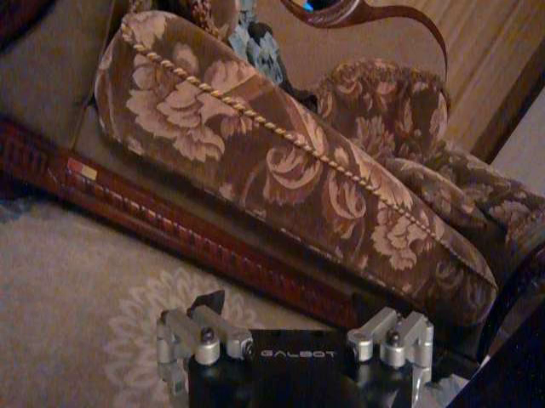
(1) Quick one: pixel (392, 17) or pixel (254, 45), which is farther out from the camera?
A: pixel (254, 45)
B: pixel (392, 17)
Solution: B
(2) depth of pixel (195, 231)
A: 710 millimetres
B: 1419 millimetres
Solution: A
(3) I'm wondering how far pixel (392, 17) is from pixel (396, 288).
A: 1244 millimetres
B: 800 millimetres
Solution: A
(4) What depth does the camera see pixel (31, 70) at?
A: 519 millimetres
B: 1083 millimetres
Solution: A
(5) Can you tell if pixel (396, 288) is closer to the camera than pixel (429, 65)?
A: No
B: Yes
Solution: B
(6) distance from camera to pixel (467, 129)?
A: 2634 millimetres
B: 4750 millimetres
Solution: A
